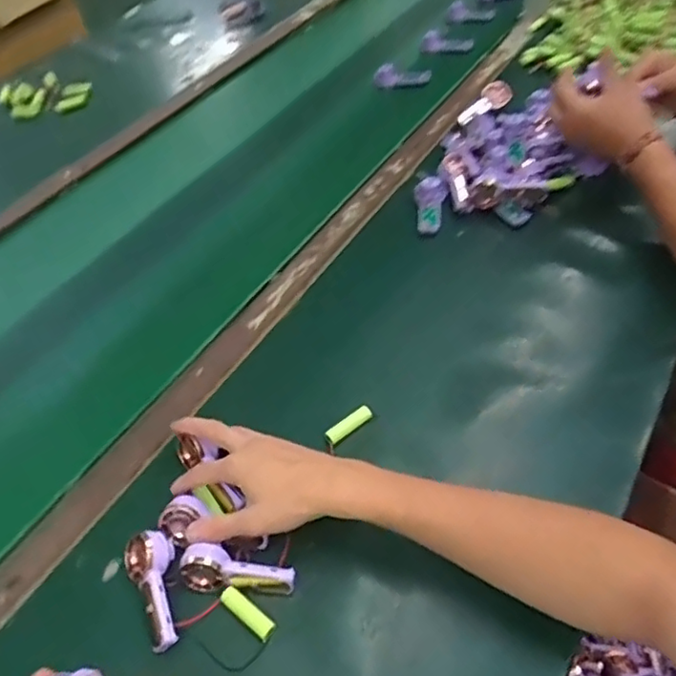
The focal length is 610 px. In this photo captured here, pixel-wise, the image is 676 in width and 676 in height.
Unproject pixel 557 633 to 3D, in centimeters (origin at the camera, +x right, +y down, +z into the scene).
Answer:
(16.9, 22.8, 47.0)

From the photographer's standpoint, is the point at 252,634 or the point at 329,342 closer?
the point at 252,634

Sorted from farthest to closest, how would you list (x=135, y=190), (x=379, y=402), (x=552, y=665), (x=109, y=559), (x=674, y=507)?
(x=135, y=190) → (x=674, y=507) → (x=379, y=402) → (x=109, y=559) → (x=552, y=665)

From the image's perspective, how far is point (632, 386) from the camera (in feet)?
2.02

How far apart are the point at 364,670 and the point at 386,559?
90 millimetres

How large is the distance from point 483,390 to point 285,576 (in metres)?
0.30

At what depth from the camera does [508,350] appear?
65.9 cm

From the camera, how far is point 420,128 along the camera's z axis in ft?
3.19

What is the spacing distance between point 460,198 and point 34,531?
24.46 inches

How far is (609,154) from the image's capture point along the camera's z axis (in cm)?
76.3

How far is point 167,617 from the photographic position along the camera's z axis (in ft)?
1.55

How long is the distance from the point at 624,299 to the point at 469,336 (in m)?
0.19

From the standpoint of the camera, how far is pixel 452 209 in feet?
2.61

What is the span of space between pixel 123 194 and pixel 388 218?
48.2cm

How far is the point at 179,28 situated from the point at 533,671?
133.3cm

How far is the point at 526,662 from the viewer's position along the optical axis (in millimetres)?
465

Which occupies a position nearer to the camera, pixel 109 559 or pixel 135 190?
pixel 109 559

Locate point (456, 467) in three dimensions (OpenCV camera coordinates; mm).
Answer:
(134, 146, 688)

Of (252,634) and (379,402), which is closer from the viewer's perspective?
(252,634)

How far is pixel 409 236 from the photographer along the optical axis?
75.5 cm

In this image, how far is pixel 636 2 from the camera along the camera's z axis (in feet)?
3.49

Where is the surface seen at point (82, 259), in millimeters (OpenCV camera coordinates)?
(-402, -124, 962)

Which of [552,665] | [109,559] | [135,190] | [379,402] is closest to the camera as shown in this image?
[552,665]
